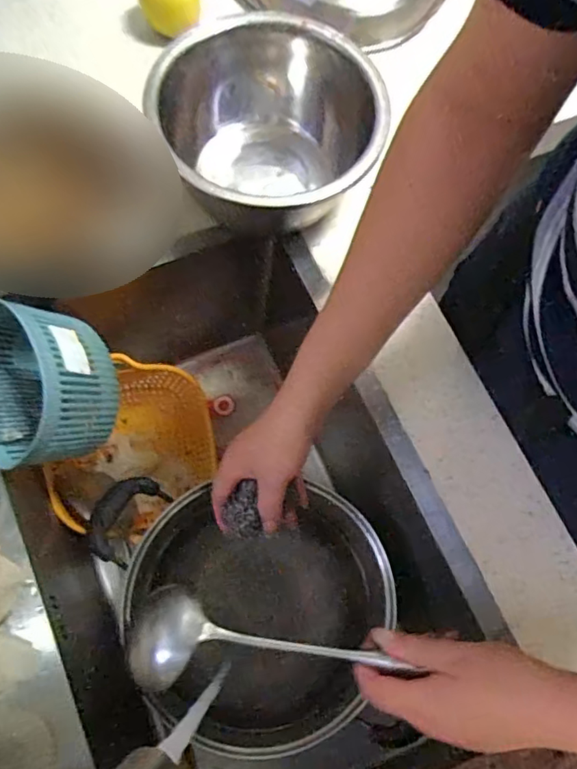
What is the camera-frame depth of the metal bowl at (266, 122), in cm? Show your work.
Opposite edges: (143, 113), (390, 113)
True span across the view ≈ 26.4 cm
Span in pixels = 390 - 143 = 247 px
Focal length ≈ 550 px
Distance = focal length · true span / span in pixels = 550 · 26.4 / 247 = 58.8 cm
